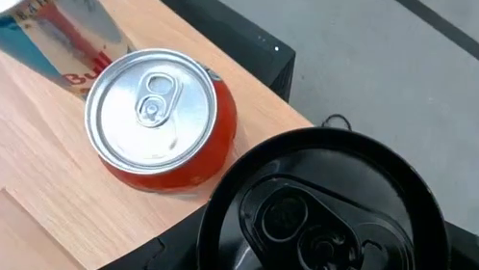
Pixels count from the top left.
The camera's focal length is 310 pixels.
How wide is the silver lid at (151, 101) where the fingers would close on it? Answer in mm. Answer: 55
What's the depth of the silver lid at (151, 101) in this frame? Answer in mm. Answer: 132
